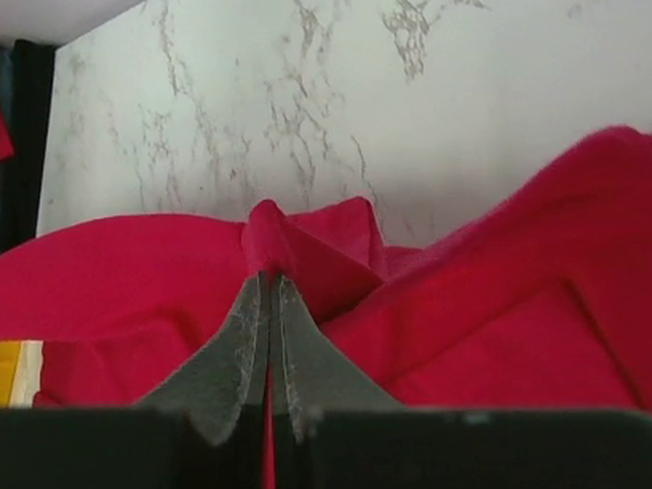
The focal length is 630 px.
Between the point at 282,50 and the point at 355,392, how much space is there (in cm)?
36.4

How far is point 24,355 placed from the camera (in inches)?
25.14

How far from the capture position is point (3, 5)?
57.6 cm

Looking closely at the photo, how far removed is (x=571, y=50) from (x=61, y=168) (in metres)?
0.509

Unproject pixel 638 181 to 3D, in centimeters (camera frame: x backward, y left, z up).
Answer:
(-23.8, -11.5, 2.4)

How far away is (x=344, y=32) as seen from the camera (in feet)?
1.241

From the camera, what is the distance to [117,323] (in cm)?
44.3

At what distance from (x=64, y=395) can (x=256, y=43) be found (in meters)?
0.362

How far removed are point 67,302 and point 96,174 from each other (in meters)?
0.164

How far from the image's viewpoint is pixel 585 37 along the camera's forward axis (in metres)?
0.281

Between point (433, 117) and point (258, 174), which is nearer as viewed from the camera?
point (433, 117)

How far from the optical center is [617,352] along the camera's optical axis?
0.828ft

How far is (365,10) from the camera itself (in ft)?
1.206

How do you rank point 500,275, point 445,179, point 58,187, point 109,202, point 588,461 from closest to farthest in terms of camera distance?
1. point 588,461
2. point 500,275
3. point 445,179
4. point 109,202
5. point 58,187

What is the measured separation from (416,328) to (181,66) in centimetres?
31.9

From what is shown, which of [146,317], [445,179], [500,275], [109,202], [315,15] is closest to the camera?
[500,275]

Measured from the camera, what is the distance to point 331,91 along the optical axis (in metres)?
0.381

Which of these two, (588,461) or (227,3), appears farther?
(227,3)

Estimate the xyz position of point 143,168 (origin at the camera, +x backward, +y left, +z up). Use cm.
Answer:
(-51.7, 15.5, 6.4)

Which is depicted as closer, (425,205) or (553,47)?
(553,47)

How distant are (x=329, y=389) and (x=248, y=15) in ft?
1.328

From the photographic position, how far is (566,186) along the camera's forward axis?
24.5 centimetres

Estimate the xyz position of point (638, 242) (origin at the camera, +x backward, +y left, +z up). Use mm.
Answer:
(-246, -119, 1)
